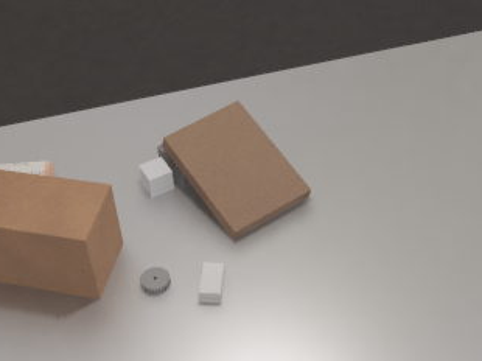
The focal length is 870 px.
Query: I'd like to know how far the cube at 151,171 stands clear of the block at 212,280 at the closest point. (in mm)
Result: 167 mm
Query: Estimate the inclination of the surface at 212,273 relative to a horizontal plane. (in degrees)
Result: 0°
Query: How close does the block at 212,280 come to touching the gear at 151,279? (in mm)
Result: 43 mm
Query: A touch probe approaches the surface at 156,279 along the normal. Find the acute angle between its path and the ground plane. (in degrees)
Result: 89°
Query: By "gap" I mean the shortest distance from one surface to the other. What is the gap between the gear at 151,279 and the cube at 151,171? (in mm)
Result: 145 mm
